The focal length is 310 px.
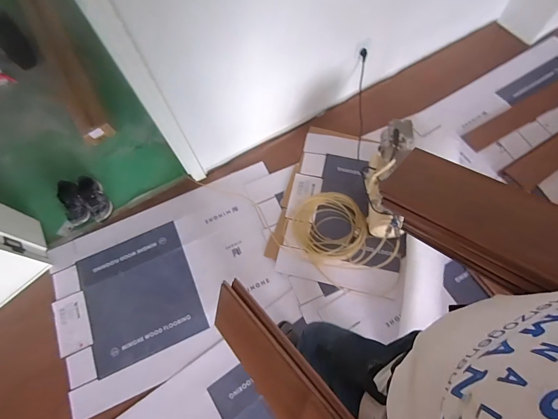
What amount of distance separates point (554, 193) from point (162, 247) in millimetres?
2214

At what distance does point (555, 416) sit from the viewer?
0.607 ft

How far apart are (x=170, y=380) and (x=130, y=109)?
170.6 cm

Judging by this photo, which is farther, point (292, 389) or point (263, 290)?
point (263, 290)

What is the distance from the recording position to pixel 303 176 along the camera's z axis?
1.764 metres

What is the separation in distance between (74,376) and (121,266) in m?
0.524

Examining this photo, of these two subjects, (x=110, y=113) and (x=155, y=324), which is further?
(x=110, y=113)

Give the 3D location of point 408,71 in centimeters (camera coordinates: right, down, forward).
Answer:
(86.4, -91.8, 207.2)

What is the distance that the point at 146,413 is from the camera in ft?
4.474

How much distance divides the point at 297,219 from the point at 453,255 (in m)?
1.180

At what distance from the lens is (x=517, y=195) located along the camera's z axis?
0.470 meters

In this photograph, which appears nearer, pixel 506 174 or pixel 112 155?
pixel 506 174

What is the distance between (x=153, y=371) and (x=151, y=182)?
970mm

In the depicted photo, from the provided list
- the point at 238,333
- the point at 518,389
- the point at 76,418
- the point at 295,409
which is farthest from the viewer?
the point at 76,418

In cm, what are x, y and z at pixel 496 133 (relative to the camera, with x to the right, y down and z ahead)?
(134.7, -47.2, 192.7)

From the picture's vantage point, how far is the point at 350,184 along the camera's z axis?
1.769m

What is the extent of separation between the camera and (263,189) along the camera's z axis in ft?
5.696

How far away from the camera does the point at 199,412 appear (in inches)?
53.81

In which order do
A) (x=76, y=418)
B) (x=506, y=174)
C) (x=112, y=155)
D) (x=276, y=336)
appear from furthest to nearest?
(x=112, y=155)
(x=506, y=174)
(x=76, y=418)
(x=276, y=336)

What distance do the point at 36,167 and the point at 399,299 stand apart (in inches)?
96.57

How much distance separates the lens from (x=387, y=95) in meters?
2.079

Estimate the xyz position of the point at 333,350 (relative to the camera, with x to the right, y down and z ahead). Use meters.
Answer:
(0.122, 0.318, 0.701)

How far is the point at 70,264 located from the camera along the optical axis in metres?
1.654
